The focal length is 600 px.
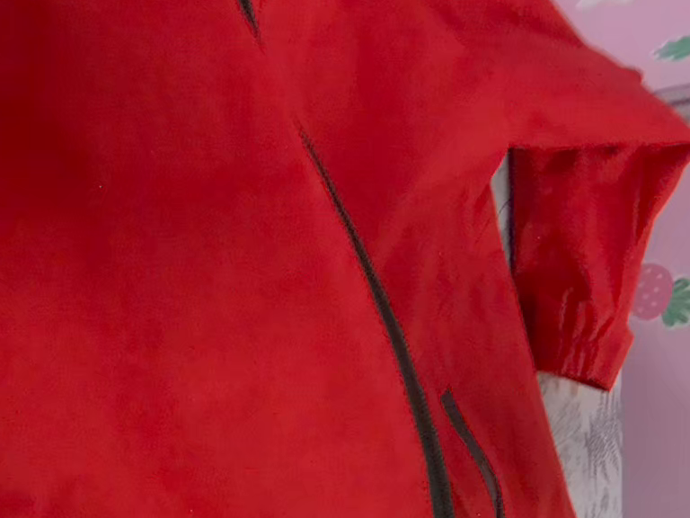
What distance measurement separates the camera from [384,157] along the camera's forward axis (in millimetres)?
269

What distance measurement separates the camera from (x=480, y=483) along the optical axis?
0.339 meters

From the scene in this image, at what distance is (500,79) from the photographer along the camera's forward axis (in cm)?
32.0

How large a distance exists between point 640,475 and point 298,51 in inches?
26.36

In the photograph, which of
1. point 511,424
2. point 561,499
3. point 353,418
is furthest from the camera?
point 561,499

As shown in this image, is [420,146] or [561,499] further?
[561,499]

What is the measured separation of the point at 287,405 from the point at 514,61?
23.9 cm

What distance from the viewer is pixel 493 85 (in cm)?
30.4

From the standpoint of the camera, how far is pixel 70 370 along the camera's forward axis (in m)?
0.151

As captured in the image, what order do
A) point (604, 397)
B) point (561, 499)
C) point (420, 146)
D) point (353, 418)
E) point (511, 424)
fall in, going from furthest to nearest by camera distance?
point (604, 397), point (561, 499), point (511, 424), point (420, 146), point (353, 418)

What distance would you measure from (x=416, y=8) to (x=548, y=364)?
265 millimetres

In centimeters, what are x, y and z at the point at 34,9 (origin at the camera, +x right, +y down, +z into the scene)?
(-7.2, -5.4, 13.2)

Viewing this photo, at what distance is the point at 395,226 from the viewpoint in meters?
0.278

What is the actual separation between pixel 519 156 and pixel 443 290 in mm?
157

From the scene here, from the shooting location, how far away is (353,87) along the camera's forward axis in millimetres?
264

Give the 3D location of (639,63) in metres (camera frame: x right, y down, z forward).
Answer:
(0.298, -0.188, 0.638)

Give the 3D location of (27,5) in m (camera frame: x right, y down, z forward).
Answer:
(-0.073, -0.054, 0.132)

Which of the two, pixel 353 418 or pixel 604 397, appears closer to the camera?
pixel 353 418

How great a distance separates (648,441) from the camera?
71.7cm

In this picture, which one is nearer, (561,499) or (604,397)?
(561,499)

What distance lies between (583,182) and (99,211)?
36.8 cm

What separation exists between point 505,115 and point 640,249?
201 mm

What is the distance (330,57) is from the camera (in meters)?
0.257
